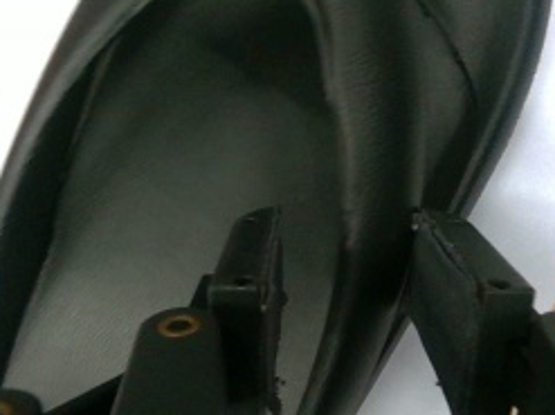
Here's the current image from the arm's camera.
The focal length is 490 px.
Does point [517, 364] or point [524, 245] sit farther from the camera? -> Point [524, 245], it's more distant.
Checking: how far is point [131, 218] from my camera right now? -> Approximately 0.148 m.
Camera-to-point [549, 227] range? -> The camera is 0.149 m from point [549, 227].
